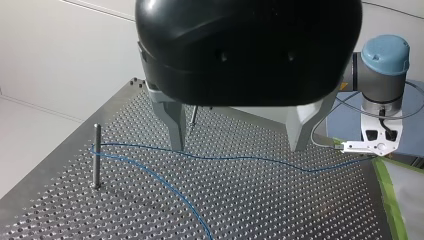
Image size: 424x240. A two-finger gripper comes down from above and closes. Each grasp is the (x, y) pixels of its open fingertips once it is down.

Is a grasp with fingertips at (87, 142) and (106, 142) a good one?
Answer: Yes

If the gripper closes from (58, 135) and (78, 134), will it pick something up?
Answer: No

